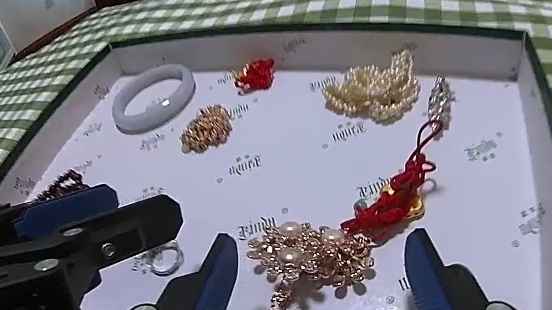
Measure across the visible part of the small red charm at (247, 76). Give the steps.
Physical span: about 2.8 cm
Edge pixels: (234, 79), (273, 72)
Span in the image = sqrt((273 - 234)^2 + (79 - 72)^2) = 40 px
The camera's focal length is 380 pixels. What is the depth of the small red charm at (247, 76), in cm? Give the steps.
Depth = focal length * physical span / span in the image = 380 * 2.8 / 40 = 26.6 cm
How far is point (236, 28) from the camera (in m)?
0.249
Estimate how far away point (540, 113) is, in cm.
16.3
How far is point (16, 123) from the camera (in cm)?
30.4
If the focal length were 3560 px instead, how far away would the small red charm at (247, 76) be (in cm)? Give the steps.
Depth = focal length * physical span / span in the image = 3560 * 2.8 / 40 = 249.2 cm
